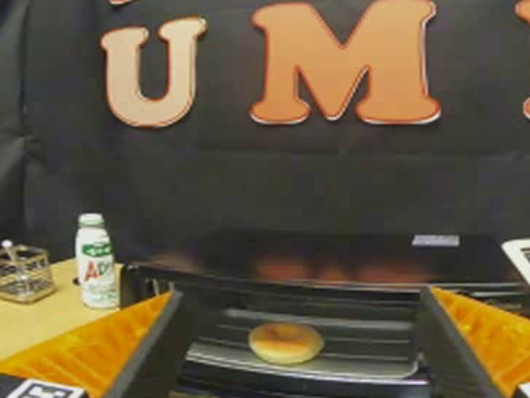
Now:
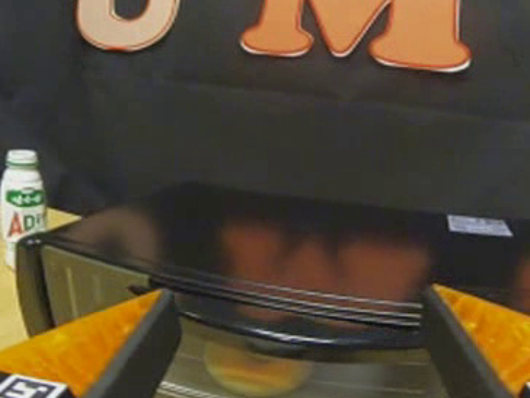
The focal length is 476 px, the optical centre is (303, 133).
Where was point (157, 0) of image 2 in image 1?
[176, 82]
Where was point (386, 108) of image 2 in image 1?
[377, 158]
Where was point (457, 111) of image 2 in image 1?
[436, 154]
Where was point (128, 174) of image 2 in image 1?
[168, 230]
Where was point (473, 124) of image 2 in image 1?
[450, 162]
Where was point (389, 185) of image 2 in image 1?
[387, 220]
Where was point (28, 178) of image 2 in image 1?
[98, 234]
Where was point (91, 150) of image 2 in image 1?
[135, 212]
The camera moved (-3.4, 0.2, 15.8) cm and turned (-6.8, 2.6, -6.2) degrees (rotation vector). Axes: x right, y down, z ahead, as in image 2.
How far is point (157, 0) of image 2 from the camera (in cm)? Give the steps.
In image 1: (176, 82)
Lens distortion: too large to triangulate
Depth by eye ≈ 82.6 cm
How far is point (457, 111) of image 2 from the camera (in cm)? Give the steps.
In image 1: (436, 154)
Lens distortion: too large to triangulate
Depth by eye ≈ 71.4 cm
